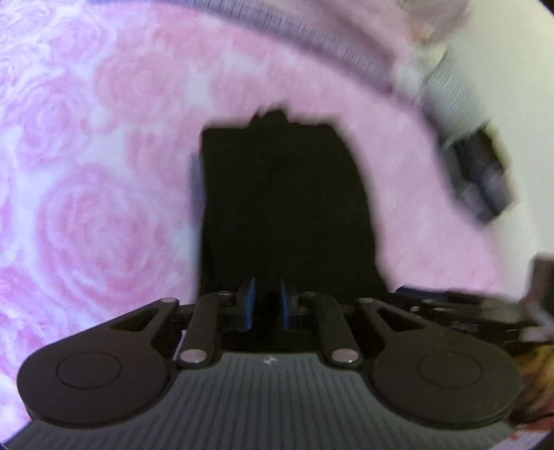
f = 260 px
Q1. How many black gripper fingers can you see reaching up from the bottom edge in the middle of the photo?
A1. Two.

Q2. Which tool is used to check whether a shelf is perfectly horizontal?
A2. A spirit level.

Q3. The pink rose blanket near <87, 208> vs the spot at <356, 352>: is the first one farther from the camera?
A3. yes

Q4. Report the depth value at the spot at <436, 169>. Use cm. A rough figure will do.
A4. 63 centimetres from the camera.

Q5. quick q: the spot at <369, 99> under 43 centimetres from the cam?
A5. no

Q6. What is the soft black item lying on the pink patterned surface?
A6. It looks like a folded black garment or piece of cloth.

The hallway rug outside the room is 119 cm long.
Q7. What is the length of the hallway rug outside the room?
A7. 119 cm.

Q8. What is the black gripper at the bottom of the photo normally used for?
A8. It is used for grasping and holding objects so they can be moved.

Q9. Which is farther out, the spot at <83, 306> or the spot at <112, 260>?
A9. Looks like the spot at <112, 260>.

